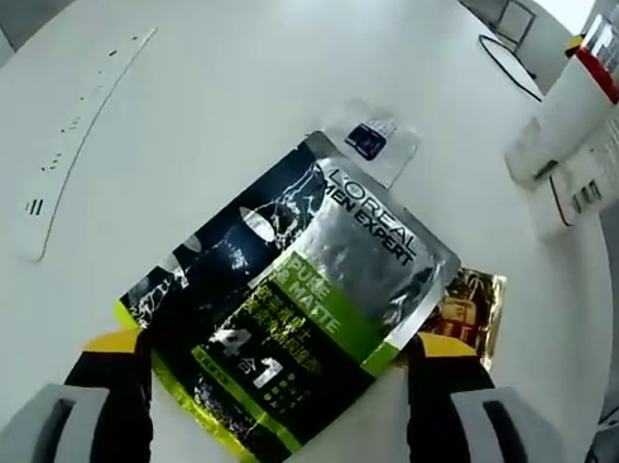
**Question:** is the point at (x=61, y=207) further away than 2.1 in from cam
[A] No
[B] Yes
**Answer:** B

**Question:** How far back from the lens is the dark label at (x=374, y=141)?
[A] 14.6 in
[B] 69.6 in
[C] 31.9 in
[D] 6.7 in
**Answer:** D

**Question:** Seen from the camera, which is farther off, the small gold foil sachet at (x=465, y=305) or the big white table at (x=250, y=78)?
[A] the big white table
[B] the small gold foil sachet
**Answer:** A

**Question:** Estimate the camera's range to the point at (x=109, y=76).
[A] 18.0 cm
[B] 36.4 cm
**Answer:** A

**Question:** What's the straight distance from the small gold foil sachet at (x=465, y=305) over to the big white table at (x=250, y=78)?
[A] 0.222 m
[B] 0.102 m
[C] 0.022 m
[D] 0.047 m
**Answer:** A

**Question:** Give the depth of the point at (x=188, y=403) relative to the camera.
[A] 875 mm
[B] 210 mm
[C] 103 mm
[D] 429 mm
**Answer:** C

